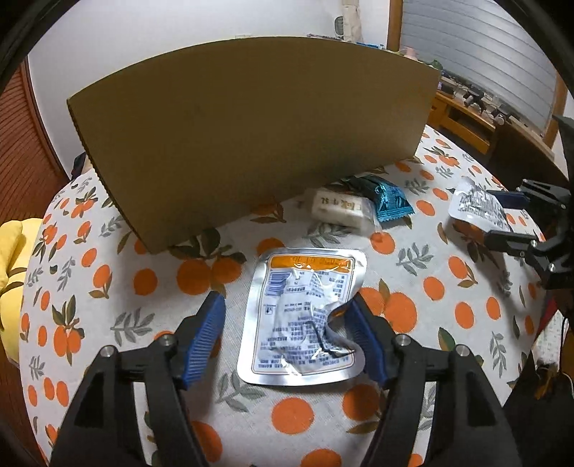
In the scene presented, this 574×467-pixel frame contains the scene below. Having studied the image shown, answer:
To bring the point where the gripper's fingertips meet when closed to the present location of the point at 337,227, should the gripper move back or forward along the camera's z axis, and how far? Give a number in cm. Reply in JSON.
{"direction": "forward", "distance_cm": 2.7}

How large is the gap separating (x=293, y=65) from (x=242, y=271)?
12.4 cm

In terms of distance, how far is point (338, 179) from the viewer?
0.626 feet

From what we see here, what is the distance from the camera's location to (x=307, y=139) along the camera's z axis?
0.449 feet

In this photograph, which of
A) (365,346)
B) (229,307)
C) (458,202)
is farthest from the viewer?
(458,202)

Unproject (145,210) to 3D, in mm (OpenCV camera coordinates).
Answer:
(-83, -17, 112)

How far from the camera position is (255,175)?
0.455 ft

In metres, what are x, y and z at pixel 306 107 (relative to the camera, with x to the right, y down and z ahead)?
(0.013, -0.078, 0.116)

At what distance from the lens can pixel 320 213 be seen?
0.502ft

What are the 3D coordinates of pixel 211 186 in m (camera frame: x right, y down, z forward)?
(-0.045, -0.032, 0.127)

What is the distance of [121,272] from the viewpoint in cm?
13.0

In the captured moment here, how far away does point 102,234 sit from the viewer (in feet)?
0.500

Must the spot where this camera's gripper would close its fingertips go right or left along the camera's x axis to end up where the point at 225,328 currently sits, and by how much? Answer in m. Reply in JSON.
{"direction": "left", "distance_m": 0.032}

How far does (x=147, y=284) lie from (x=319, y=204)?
13.2 cm

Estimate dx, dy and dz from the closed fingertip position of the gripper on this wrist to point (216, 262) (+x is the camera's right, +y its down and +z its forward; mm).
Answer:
(-44, -19, 8)

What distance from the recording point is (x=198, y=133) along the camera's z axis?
96 millimetres

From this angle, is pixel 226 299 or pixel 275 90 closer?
pixel 275 90

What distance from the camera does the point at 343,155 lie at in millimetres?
167

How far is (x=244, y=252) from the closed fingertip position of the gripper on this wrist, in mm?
39

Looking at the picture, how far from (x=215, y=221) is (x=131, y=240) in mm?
77

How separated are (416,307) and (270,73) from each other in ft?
0.522

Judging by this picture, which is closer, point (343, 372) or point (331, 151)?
point (343, 372)

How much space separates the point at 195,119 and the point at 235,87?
0.025m

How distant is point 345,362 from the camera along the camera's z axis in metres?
0.096

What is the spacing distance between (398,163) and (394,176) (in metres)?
0.033

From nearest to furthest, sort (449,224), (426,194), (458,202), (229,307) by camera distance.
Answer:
1. (229,307)
2. (458,202)
3. (449,224)
4. (426,194)

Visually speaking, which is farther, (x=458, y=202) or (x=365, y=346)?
(x=458, y=202)
